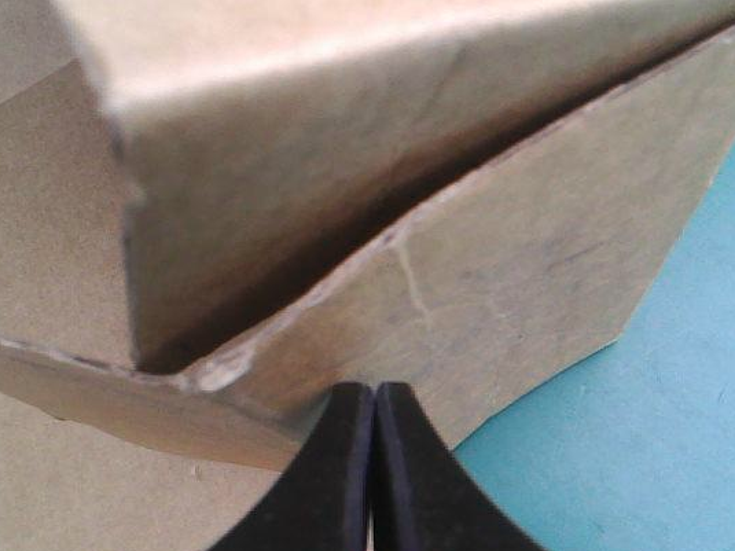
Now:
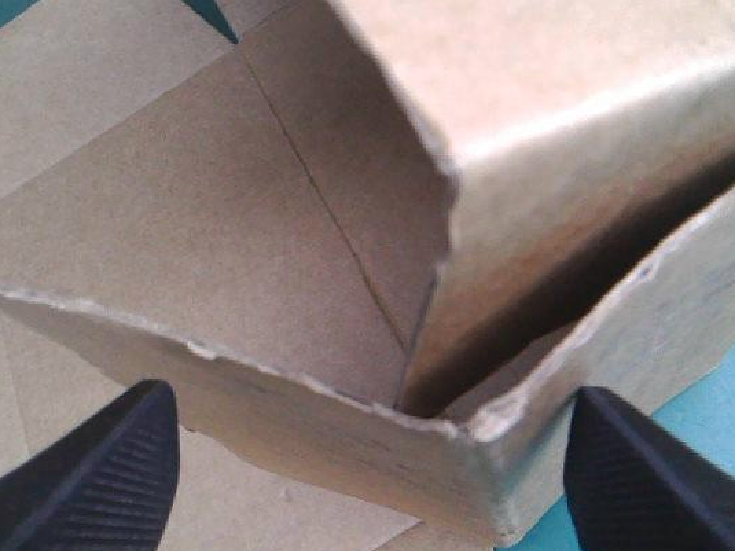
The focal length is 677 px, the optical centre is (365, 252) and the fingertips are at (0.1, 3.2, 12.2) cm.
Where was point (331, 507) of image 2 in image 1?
[244, 483]
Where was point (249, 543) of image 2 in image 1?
[157, 522]
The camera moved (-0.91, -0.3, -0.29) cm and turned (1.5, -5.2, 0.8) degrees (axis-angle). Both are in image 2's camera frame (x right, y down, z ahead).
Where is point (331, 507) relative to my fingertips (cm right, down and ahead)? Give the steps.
In image 1: (244, 483)
Lens distortion: small
With the camera's turn undone = (244, 483) rotated by (-1.5, 5.2, -0.8) degrees = (309, 501)
Parallax in x = 309 - 331 = -22 px
Pixels from centre = 309 - 365 = -56 px
Depth = (focal length * move right - pixels from centre * move ahead) / parallax = (677 * (-0.91) - (-56) * (-0.29)) / (-22) = (-616.07 - 16.24) / (-22) = -632.31 / (-22) = 28.7 cm
Right of the camera = (x - centre x) * depth / focal length = (331 - 365) * 28.7 / 677 = -1.4 cm
Down from the camera = (y - centre y) * depth / focal length = (507 - 252) * 28.7 / 677 = 10.8 cm
Offset = (right, down, depth) - fingertips = (-1.4, 10.8, 28.7) - (0.1, 3.2, 12.2) = (-1.5, 7.6, 16.5) cm
Between the fingers? no
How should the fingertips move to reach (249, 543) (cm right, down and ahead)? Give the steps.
In image 1: (157, 522)
Lens distortion: small
With the camera's turn undone = (157, 522) rotated by (-1.5, 5.2, -0.8) degrees = (225, 539)
Parallax in x = 225 - 249 = -24 px
Pixels from centre = 225 - 365 = -140 px
Depth = (focal length * move right - pixels from centre * move ahead) / parallax = (677 * (-0.91) - (-140) * (-0.29)) / (-24) = (-616.07 - 40.6) / (-24) = -656.67 / (-24) = 27.4 cm
Right of the camera = (x - centre x) * depth / focal length = (249 - 365) * 27.4 / 677 = -4.7 cm
Down from the camera = (y - centre y) * depth / focal length = (543 - 252) * 27.4 / 677 = 11.8 cm
Offset = (right, down, depth) - fingertips = (-4.7, 11.8, 27.4) - (0.1, 3.2, 12.2) = (-4.8, 8.6, 15.2) cm
Between the fingers? no
